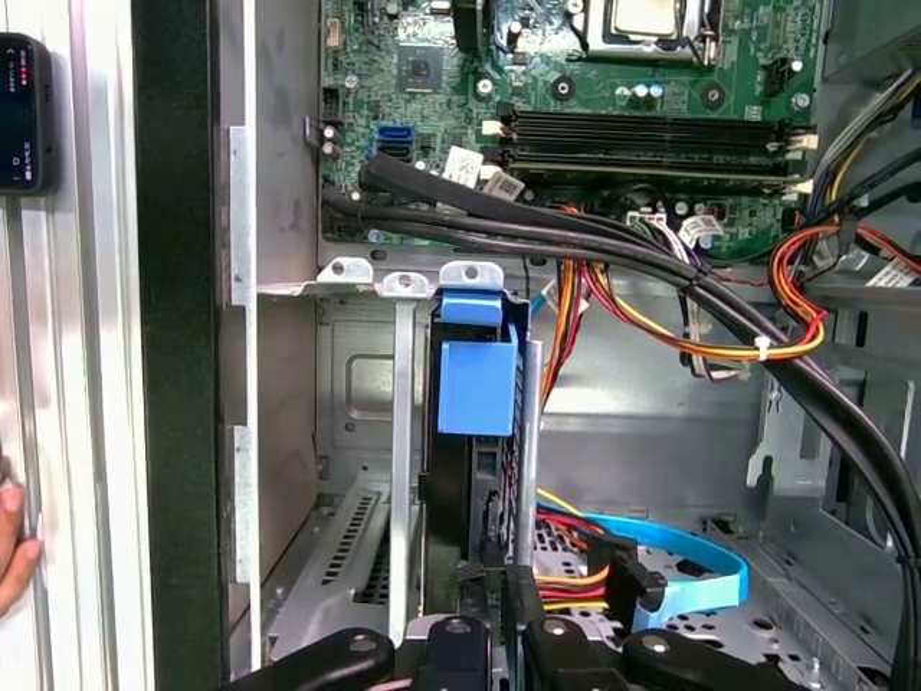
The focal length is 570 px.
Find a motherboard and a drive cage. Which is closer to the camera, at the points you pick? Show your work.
Motherboard: pixel (648, 87), depth ≈ 28.1 cm
Drive cage: pixel (396, 278), depth ≈ 15.5 cm
Comparison: 15.5 < 28.1
Closer to the camera: drive cage
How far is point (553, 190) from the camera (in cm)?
28.0
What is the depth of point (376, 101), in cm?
28.1
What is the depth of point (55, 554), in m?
0.335
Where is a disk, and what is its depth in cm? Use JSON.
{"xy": [475, 474], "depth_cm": 16.6}
